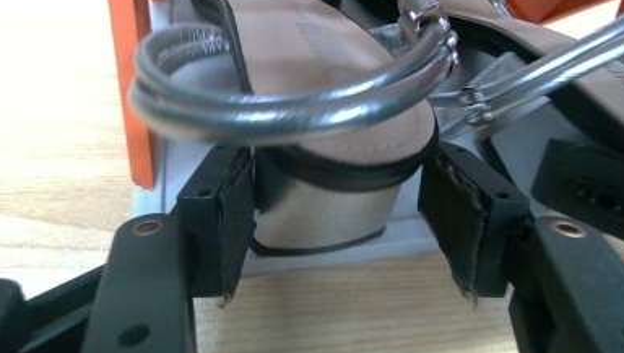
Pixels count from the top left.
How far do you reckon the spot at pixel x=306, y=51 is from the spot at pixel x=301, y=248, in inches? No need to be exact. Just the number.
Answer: 2
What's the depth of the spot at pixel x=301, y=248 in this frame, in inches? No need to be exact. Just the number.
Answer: 4
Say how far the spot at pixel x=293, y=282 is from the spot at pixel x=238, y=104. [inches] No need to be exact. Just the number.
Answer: 3
